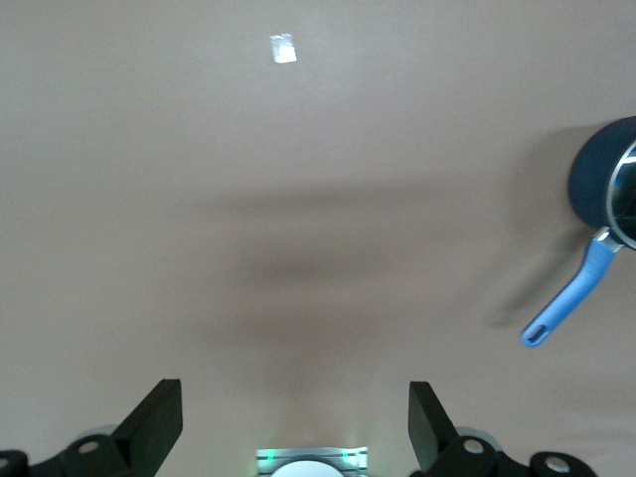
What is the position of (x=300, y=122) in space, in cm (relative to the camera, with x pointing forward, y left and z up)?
(50.3, 2.7, 15.7)

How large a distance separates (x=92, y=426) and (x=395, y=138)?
694 millimetres

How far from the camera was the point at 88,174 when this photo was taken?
52.4 centimetres

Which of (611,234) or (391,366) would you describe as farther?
(391,366)

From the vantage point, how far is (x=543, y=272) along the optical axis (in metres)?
0.57

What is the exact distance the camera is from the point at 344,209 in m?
0.54

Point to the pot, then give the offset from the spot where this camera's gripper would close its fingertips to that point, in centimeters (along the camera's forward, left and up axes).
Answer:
(597,184), offset (30.4, -35.0, 13.4)

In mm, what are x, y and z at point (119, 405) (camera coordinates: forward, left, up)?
(652, 344, -279)

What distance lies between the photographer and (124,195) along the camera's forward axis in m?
0.53

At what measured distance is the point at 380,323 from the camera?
601 mm

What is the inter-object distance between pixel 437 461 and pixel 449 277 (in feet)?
1.65

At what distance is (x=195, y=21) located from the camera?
46.4 centimetres

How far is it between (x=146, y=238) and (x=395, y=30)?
435mm

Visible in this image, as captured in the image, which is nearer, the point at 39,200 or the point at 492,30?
the point at 492,30

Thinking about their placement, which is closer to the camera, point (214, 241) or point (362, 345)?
point (214, 241)

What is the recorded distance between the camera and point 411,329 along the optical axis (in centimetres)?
60.6

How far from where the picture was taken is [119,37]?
18.47 inches

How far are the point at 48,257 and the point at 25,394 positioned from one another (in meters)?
0.26
